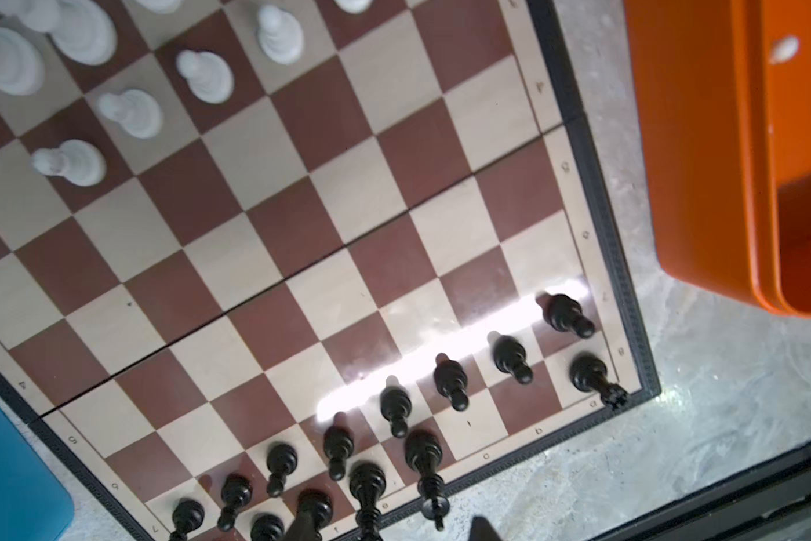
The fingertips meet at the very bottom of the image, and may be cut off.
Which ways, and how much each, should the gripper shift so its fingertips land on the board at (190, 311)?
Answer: 8.8cm left, then 0.8cm up, then 9.7cm forward
